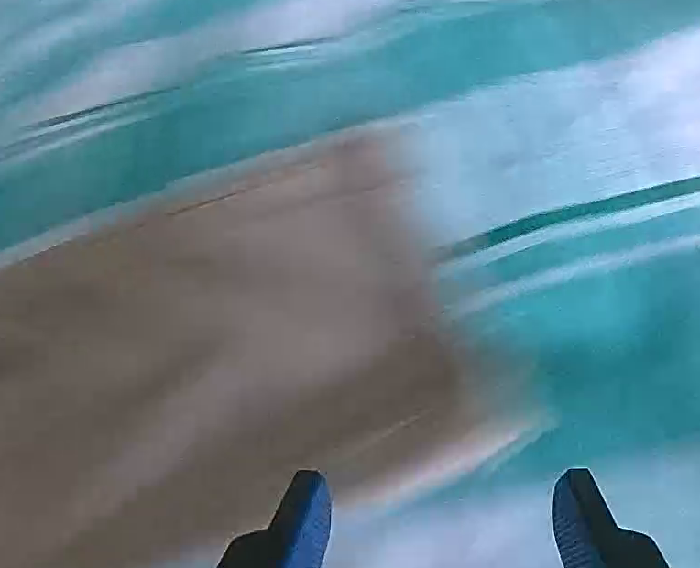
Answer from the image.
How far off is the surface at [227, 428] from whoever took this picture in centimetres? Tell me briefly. Estimated at 15.3 cm.
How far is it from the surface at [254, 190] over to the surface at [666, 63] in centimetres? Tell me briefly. About 15.9 cm, straight-line.
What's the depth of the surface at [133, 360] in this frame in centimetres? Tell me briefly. Depth: 17.3 cm.
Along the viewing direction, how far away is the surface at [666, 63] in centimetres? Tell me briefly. Its depth is about 17.6 cm.
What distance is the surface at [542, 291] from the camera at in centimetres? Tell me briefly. About 14.6 cm.
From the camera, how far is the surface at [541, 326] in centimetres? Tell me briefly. Approximately 14.1 cm.
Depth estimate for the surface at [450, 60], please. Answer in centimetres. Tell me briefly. Maybe 21.1 cm.
